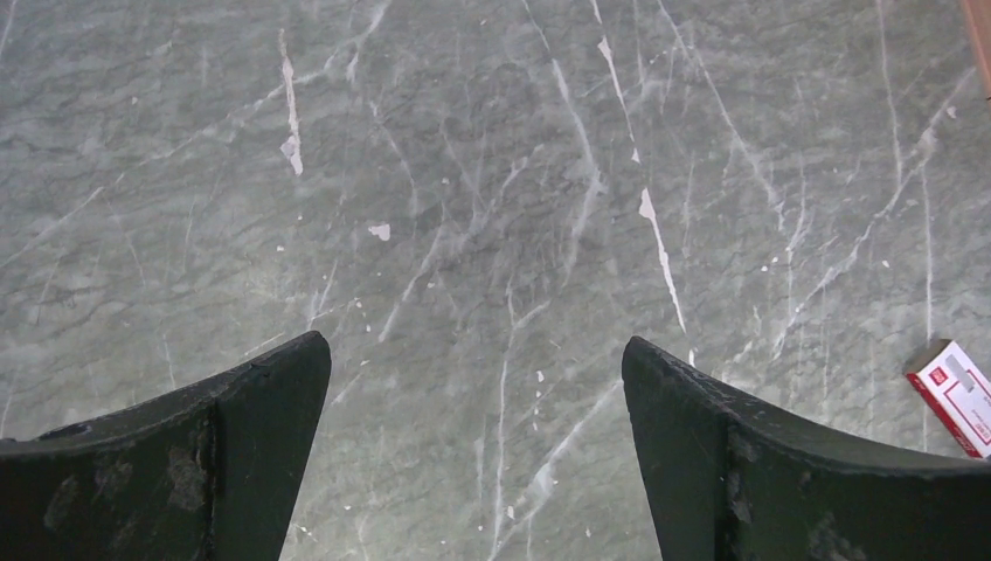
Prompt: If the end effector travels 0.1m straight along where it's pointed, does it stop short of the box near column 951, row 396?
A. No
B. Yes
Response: A.

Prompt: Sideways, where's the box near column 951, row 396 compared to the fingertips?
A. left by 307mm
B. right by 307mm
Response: B.

